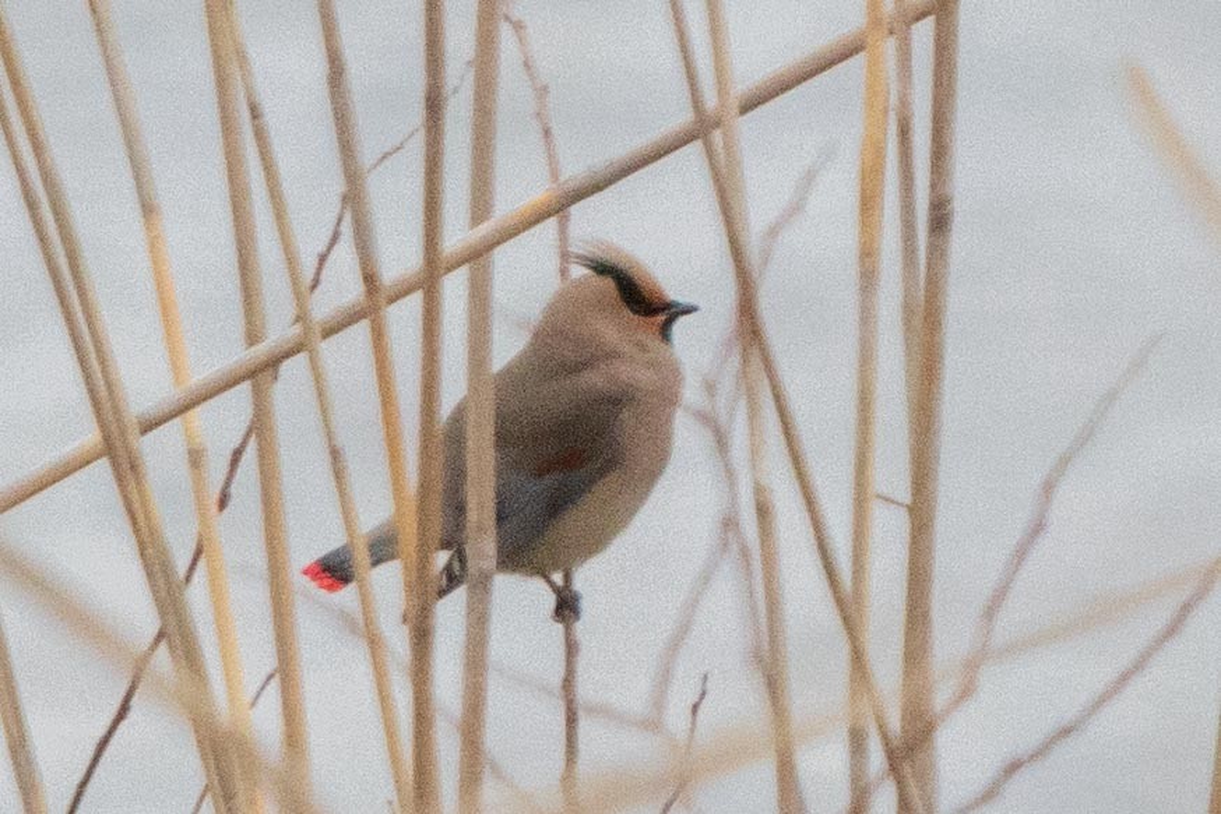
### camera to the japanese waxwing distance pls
~106.1 cm

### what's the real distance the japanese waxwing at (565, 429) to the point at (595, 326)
~5.7 cm

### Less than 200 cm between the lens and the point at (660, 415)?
yep

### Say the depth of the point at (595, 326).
~110.2 cm

